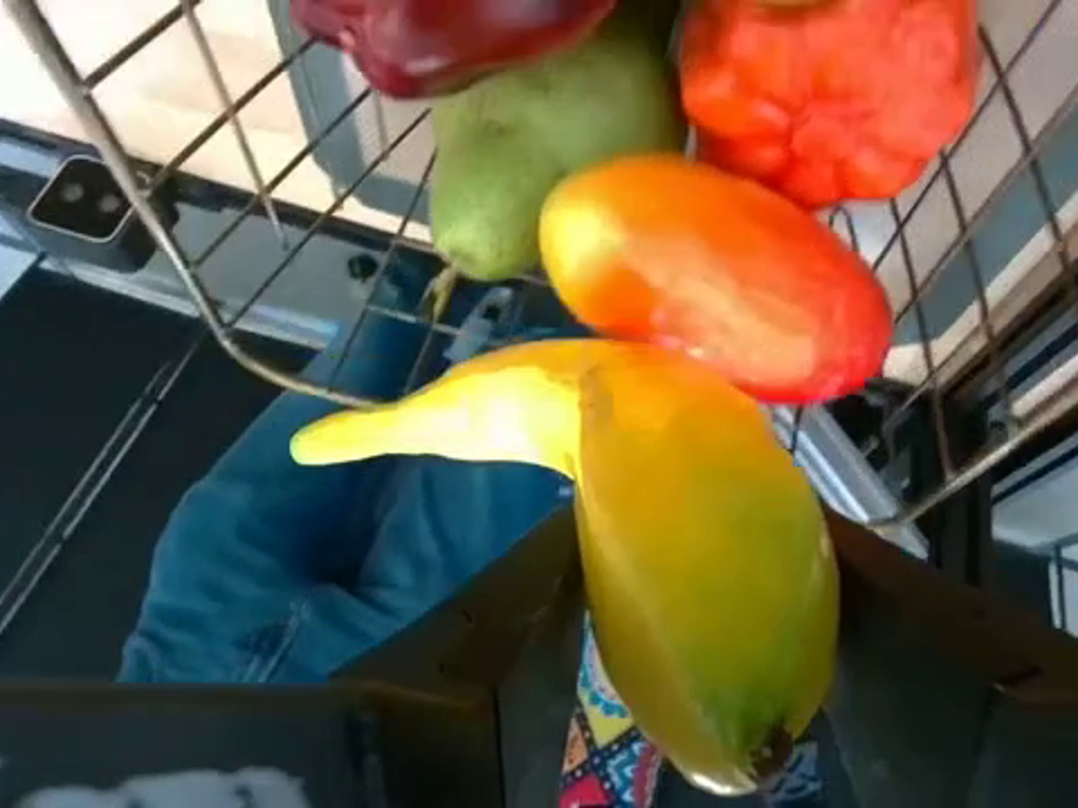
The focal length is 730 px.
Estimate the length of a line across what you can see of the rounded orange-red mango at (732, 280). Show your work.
Physical size ≈ 10.1 cm
Endpoints: (547, 203), (889, 346)
Size in the image = √((889 - 547)² + (346 - 203)²) = 371 px
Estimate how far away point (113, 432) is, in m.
1.964
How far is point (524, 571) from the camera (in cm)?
8.1
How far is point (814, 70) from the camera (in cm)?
16.7
